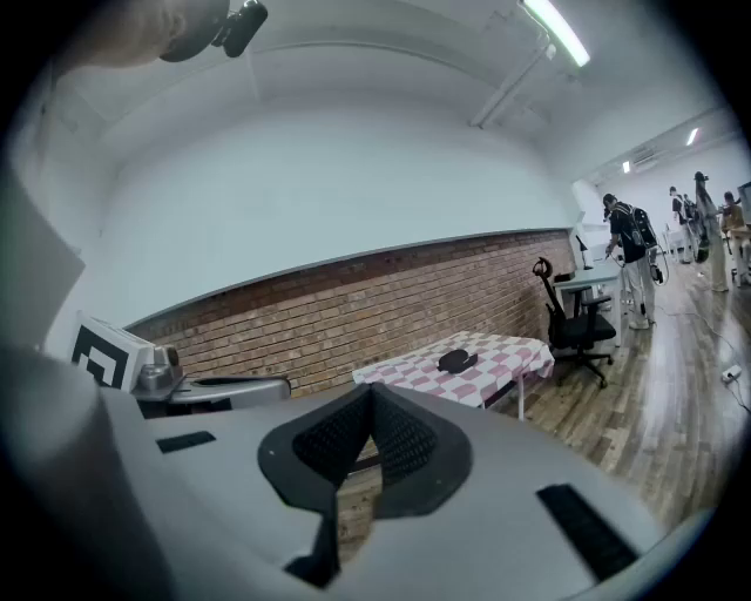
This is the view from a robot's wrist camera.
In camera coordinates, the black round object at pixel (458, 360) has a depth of 75.0cm.
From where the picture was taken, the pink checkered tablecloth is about 64.7cm away.
